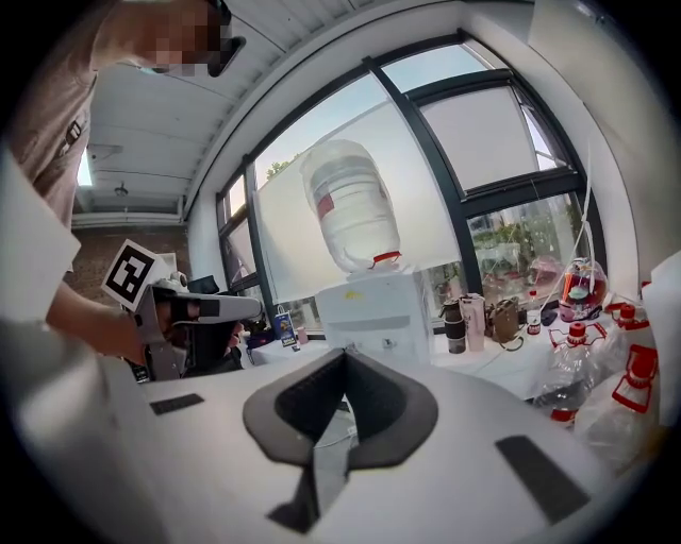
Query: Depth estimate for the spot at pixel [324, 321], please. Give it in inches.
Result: around 18.5 inches
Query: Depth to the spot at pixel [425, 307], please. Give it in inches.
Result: around 14.8 inches
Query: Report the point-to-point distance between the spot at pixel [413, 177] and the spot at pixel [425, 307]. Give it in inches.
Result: around 31.5 inches
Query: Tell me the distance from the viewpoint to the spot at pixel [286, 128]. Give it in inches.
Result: around 49.8 inches
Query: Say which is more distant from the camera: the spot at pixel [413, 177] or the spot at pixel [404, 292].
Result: the spot at pixel [413, 177]
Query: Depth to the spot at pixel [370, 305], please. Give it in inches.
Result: around 15.0 inches
